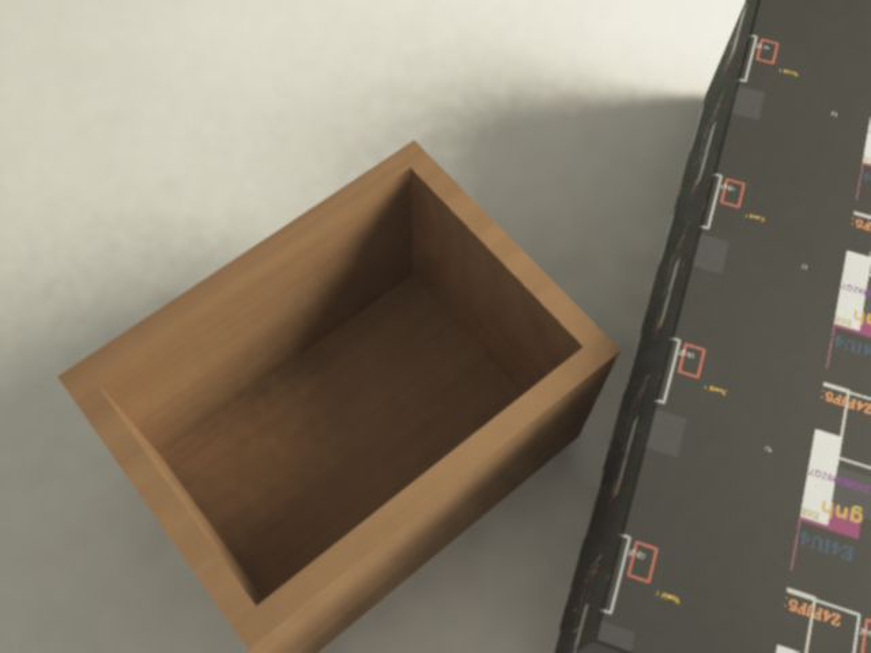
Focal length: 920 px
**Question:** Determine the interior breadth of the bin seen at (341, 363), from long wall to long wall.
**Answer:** 76 millimeters

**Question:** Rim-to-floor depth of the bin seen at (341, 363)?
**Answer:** 68 millimeters

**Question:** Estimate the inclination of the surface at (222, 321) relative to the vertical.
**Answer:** 0°

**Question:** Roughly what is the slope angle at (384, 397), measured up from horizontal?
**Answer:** 0°

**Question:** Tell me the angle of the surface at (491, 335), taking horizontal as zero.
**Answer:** 90°

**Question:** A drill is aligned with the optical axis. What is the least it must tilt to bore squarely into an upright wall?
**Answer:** 65°

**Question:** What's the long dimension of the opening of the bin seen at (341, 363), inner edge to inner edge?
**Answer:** 109 millimeters

